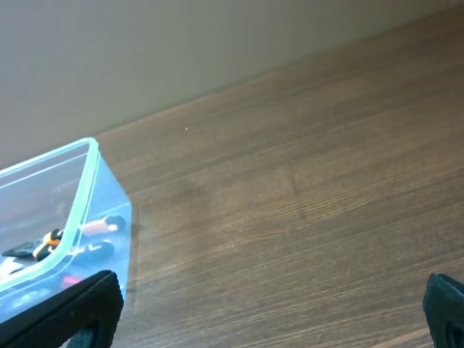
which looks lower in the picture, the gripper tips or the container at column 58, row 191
the gripper tips
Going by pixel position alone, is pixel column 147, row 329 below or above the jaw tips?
below
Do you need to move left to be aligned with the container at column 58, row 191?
yep
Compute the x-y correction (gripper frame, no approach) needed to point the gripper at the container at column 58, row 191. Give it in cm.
25.4 left, 10.1 down
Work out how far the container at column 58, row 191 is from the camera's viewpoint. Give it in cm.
36.5
